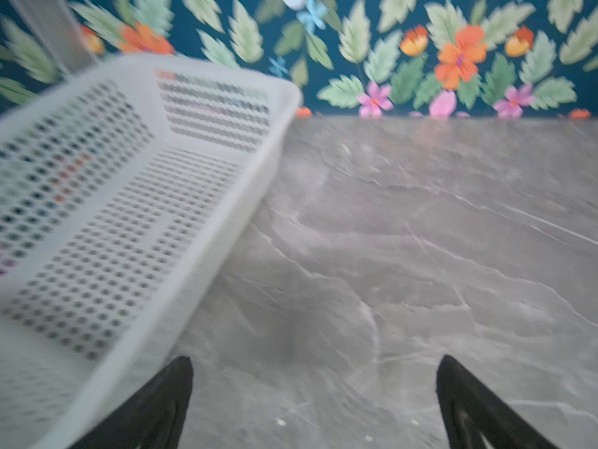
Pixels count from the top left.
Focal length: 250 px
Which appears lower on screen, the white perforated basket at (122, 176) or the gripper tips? the gripper tips
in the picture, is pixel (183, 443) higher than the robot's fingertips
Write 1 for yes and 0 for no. 0
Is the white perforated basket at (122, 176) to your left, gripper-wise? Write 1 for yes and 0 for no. 1
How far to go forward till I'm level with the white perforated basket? 0.257 m
